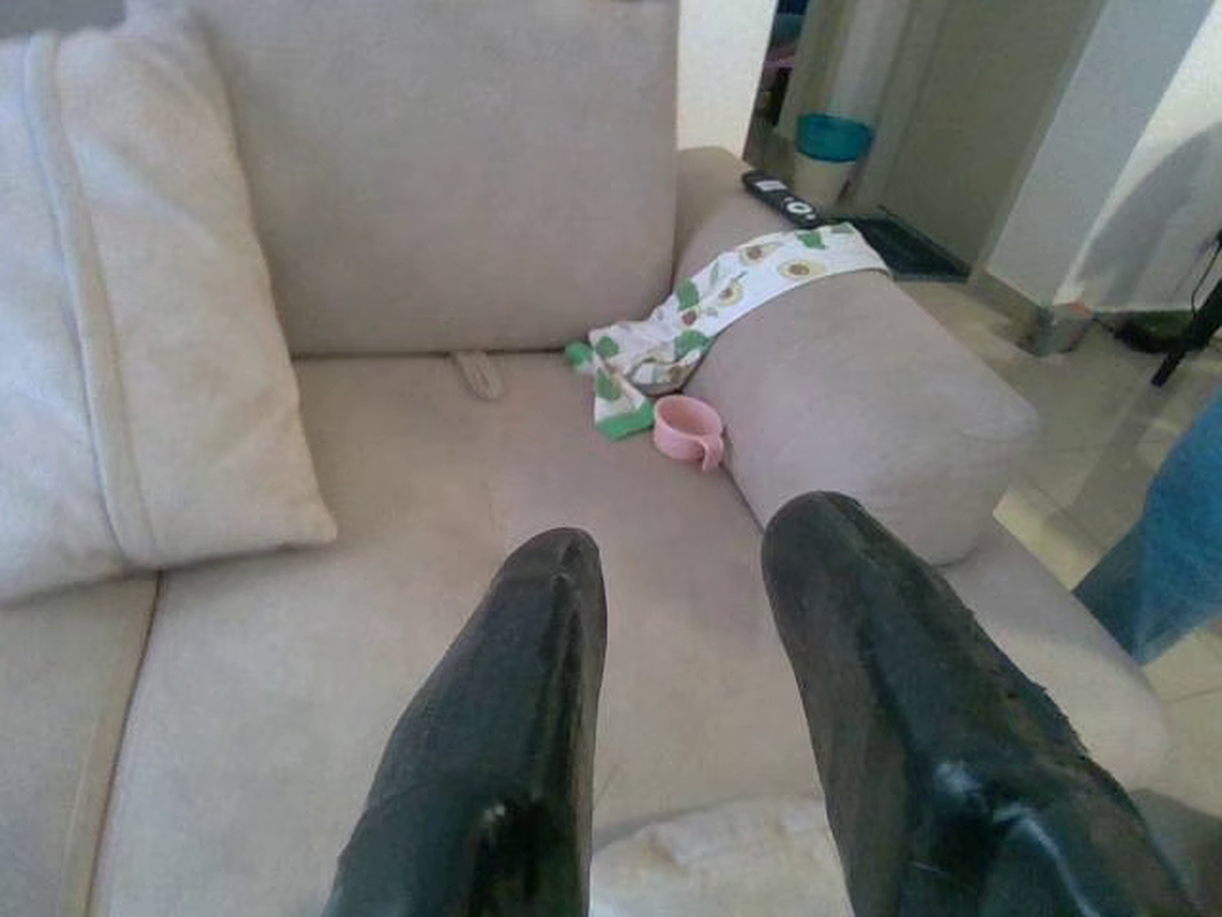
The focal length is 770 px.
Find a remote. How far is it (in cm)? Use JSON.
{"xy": [781, 188], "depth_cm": 99.3}
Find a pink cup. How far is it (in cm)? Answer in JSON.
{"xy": [686, 430], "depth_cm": 83.2}
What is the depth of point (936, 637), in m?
0.068
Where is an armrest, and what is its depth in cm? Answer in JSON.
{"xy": [860, 383], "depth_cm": 72.7}
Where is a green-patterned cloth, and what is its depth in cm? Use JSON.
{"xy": [736, 295], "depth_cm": 87.3}
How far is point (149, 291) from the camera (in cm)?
60.6
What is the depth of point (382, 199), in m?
0.839
